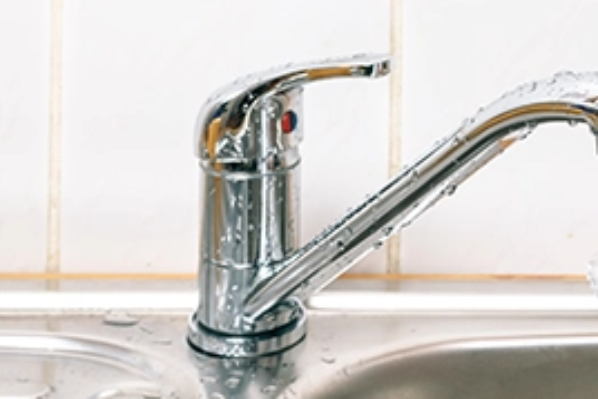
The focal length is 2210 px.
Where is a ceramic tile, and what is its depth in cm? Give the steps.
Position in the image: (168, 88)
Edge pixels: (63, 174), (387, 10)
Apparent size = √((387 - 63)² + (174 - 10)²) = 363 px
Physical size ≈ 15.4 cm
Depth = focal length · physical size / apparent size = 2210 · 15.4 / 363 = 93.8 cm
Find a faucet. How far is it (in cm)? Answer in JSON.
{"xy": [268, 188], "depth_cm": 85.6}
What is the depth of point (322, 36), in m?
0.937
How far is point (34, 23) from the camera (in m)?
0.935
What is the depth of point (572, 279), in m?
0.956
